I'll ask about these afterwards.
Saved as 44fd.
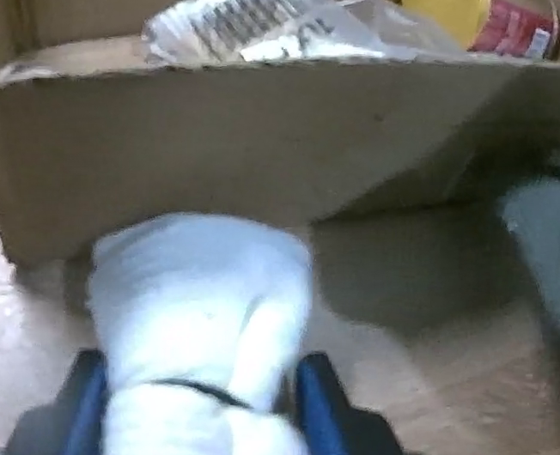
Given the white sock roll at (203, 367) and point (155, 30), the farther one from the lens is point (155, 30).
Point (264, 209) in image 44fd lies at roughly 150 mm from the camera.
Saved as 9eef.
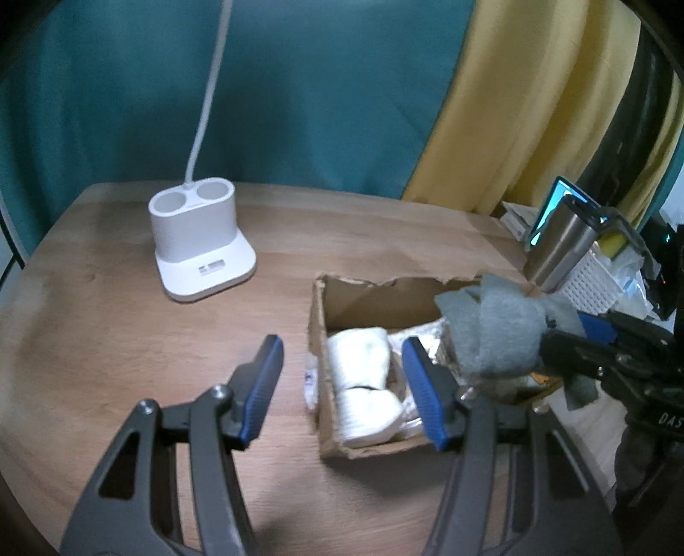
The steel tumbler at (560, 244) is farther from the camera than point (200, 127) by 121 mm.
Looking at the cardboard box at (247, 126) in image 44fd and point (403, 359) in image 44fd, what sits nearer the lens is the cardboard box at (247, 126) in image 44fd.
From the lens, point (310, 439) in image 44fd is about 101 mm away.
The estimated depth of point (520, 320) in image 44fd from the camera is 166 mm.
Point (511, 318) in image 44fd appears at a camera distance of 165 mm.
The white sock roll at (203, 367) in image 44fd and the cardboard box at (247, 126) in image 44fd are 53 mm apart.
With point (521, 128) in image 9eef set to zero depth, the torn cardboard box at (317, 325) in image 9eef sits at -169 mm.
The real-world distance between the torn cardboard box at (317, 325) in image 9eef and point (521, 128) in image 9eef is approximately 485 mm.
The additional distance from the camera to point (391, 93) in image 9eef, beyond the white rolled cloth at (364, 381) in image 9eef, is 130 mm.
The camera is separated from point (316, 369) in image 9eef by 163 mm.
